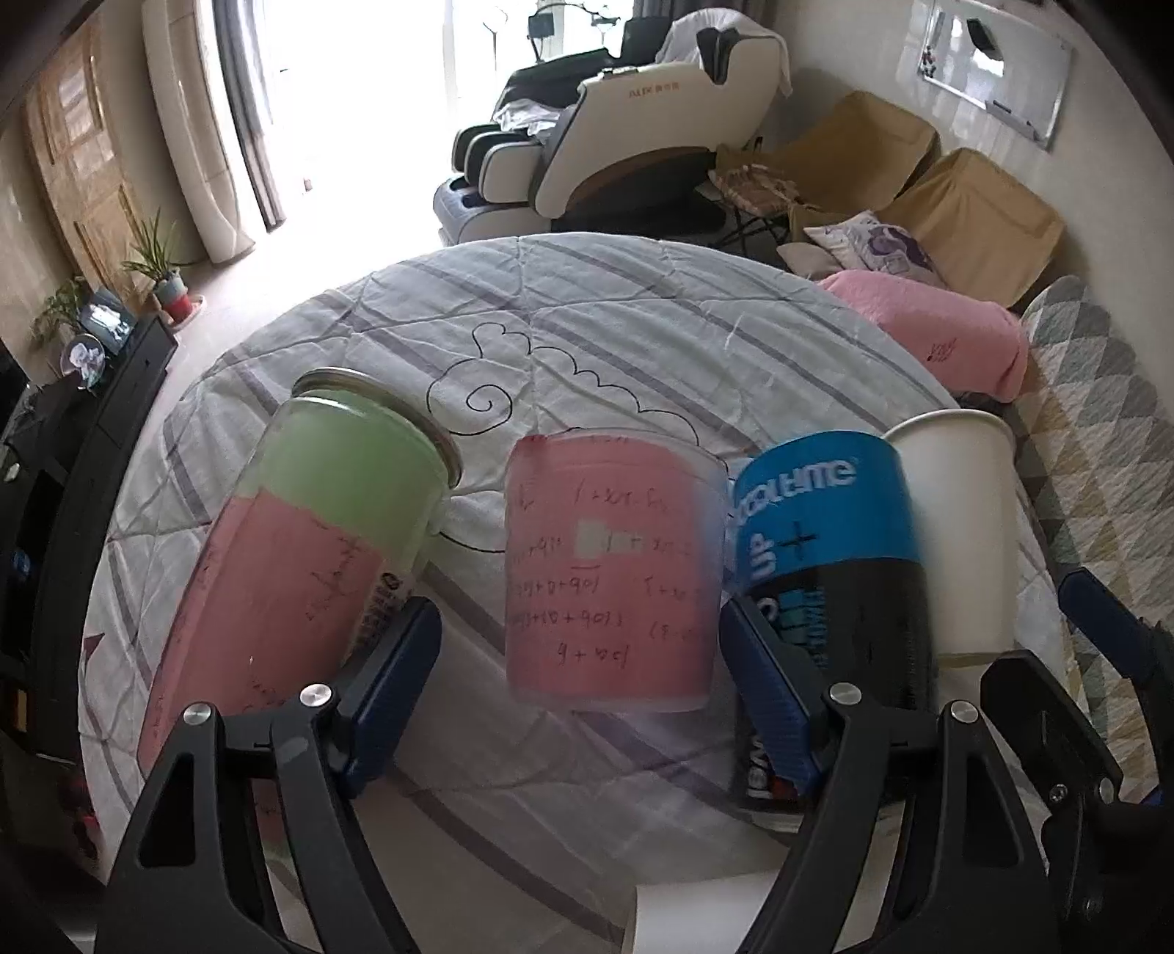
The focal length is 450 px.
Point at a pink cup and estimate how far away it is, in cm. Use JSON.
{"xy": [613, 518], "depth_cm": 11.0}
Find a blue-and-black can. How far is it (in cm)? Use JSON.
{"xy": [825, 544], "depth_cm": 10.5}
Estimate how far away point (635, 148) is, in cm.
119.1
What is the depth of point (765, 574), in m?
0.114
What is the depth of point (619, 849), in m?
0.106
